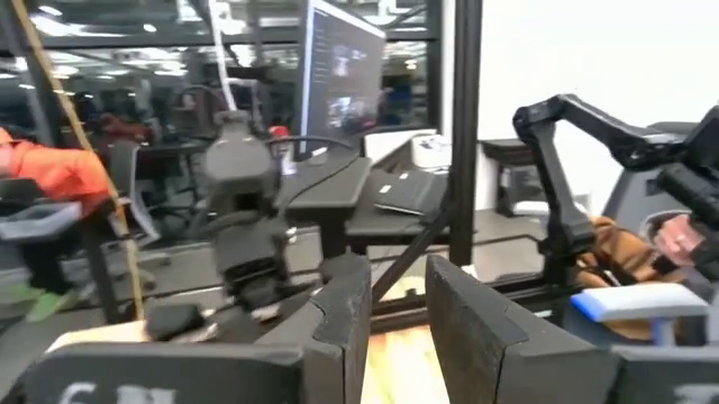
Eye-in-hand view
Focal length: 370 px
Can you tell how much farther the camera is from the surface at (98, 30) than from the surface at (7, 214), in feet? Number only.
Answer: 3.8
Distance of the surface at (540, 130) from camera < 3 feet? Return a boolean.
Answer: true
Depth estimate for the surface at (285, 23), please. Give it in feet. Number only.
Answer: 10.2
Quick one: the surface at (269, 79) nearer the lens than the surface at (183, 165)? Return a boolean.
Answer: true
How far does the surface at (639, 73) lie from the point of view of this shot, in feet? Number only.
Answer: 6.7
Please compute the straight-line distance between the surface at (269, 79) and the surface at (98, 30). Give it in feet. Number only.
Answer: 8.2
